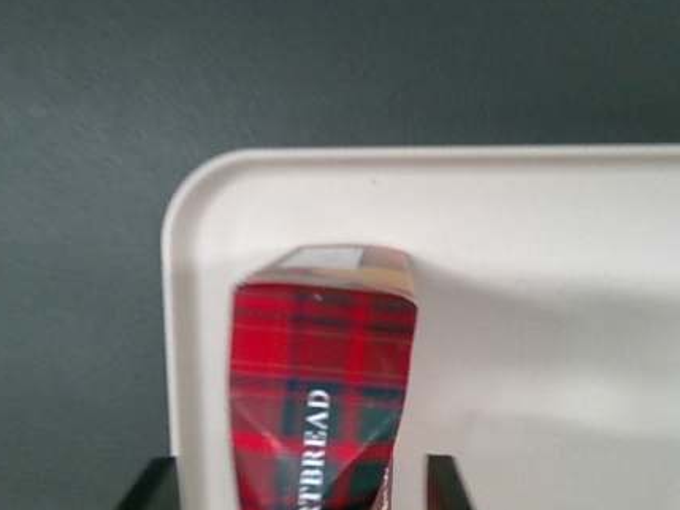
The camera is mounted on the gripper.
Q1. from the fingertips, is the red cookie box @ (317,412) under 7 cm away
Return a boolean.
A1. True

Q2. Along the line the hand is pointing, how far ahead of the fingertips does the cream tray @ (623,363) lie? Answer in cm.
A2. 6.4 cm

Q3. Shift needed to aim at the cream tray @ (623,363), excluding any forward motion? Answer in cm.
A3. Right: 11.6 cm and up: 1.0 cm

